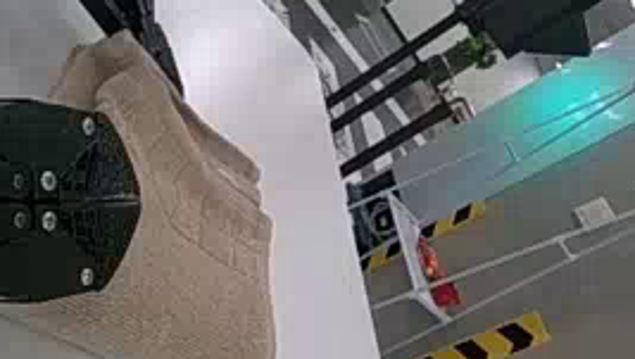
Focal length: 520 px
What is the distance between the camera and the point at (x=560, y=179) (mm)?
2261 mm

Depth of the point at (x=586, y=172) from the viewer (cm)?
220.3 cm

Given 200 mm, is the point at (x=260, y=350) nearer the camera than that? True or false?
False

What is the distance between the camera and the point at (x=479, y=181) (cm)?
250.9 cm

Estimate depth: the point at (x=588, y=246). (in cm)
202.2 cm

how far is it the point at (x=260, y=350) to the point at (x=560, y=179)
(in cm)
223.7 cm

